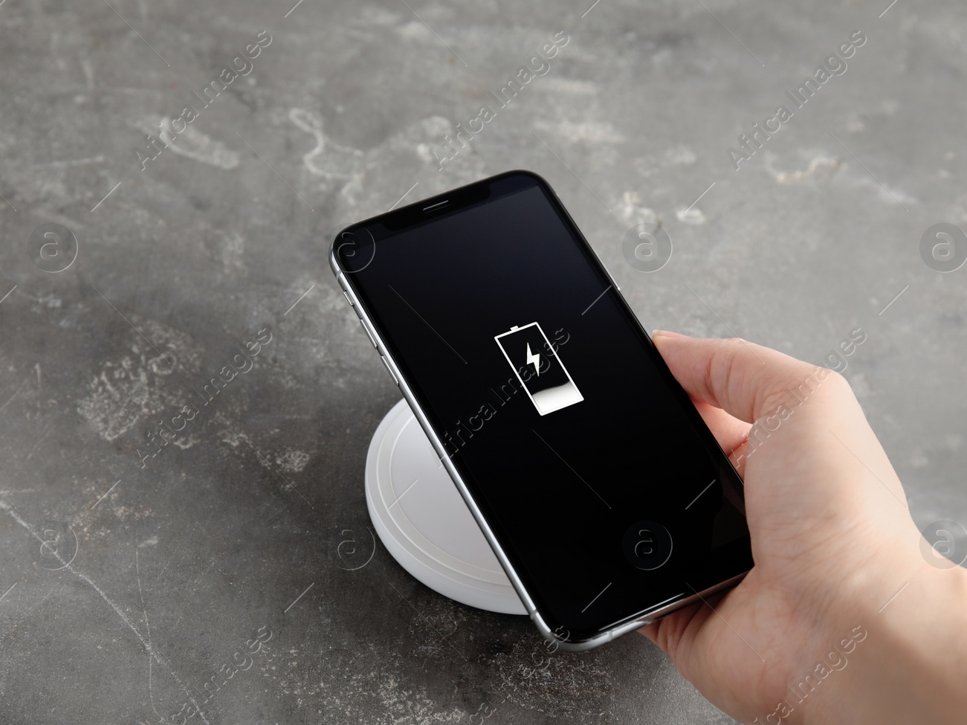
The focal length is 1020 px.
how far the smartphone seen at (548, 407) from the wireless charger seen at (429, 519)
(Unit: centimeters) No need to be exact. 5 centimeters
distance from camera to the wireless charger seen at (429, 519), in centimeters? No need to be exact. 31 centimeters
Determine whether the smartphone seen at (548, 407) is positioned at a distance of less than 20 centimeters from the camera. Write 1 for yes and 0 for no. 0
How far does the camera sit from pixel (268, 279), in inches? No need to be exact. 14 inches
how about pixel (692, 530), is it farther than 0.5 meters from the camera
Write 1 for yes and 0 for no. 0
